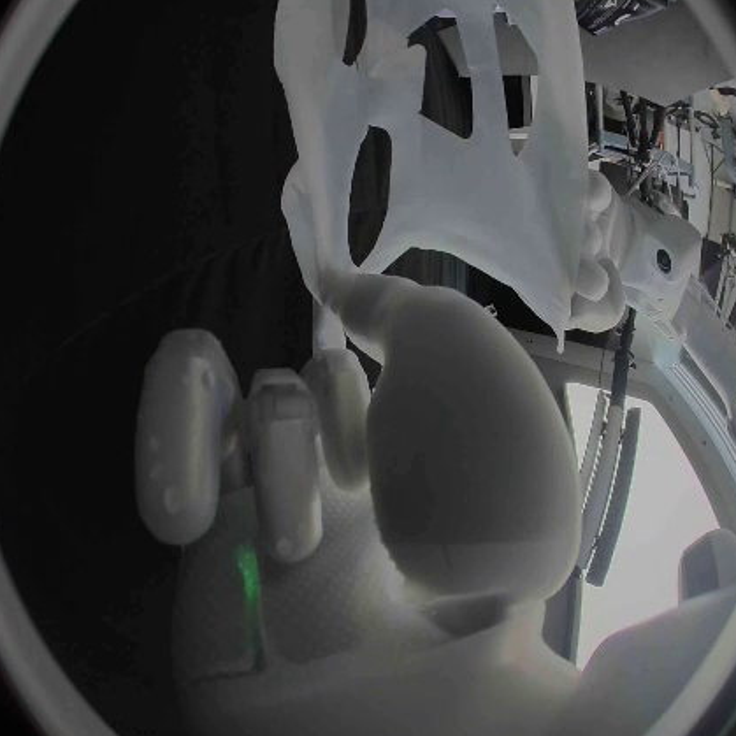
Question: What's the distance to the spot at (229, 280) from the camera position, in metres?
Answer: about 0.371 m

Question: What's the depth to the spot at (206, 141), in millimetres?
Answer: about 265 mm

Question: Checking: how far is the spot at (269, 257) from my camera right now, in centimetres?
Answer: about 43.2 cm

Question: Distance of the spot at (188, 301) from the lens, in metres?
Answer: about 0.317 m

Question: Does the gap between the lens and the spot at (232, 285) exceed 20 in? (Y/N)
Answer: N

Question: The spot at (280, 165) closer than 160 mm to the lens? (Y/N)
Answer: N

